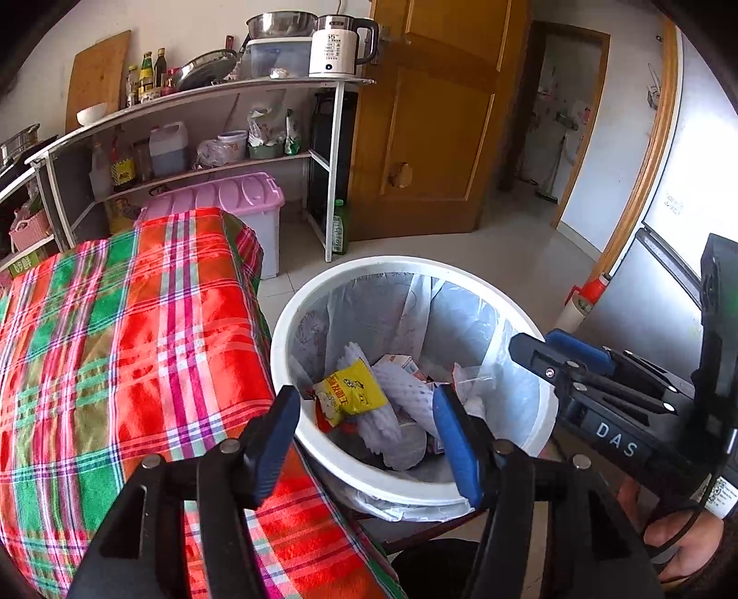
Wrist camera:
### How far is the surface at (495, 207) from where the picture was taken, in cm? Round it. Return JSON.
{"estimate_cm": 199}

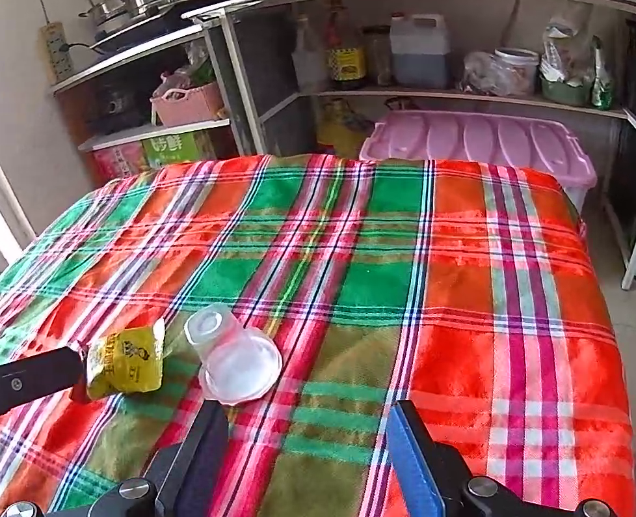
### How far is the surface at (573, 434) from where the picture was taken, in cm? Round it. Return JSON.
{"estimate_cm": 14}

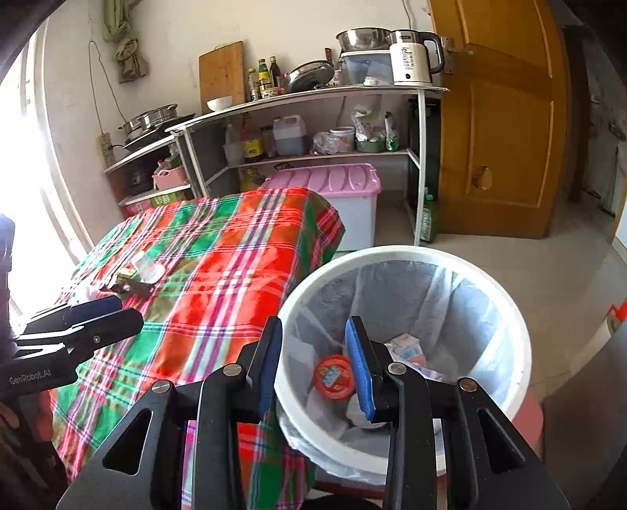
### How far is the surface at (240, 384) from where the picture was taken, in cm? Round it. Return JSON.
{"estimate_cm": 7}

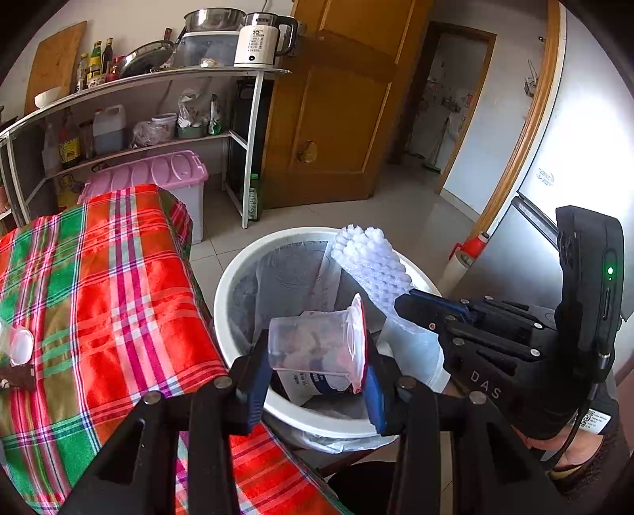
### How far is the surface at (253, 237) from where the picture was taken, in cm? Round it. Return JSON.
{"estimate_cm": 108}

